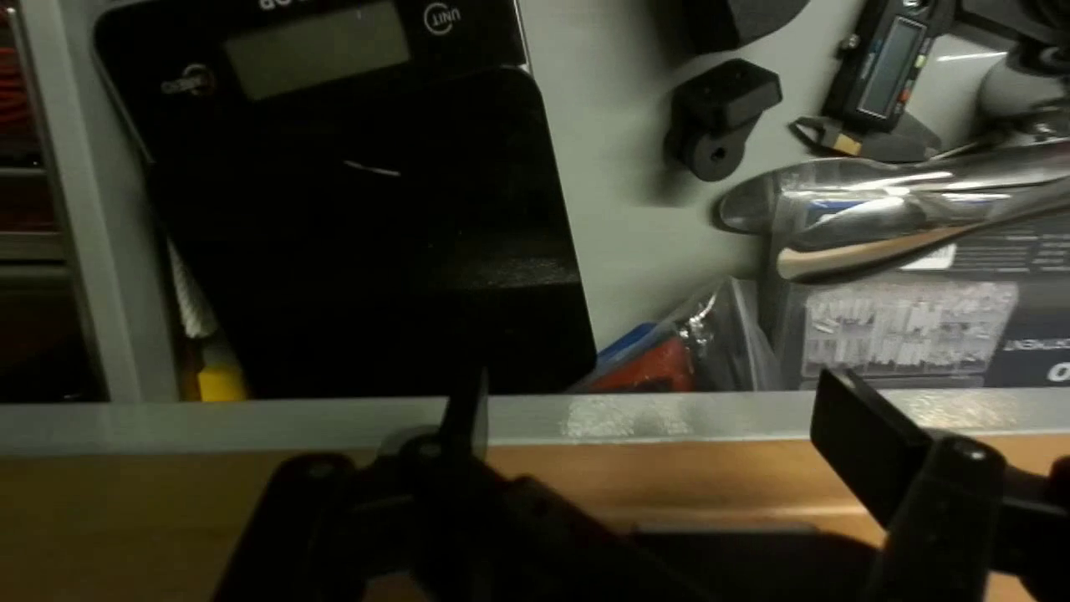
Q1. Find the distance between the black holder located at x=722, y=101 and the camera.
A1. About 247 mm

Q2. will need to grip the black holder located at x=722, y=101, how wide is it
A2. About 37 mm

